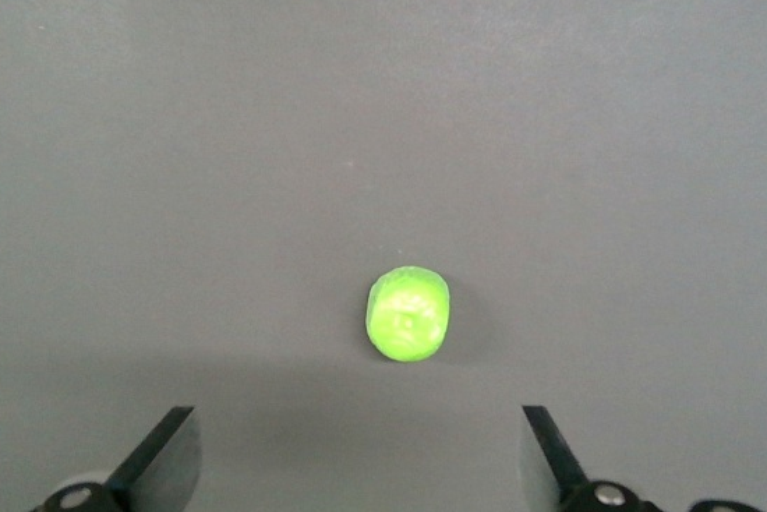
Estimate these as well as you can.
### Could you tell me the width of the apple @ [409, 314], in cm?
6.4 cm

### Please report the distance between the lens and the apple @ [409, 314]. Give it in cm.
39.9 cm

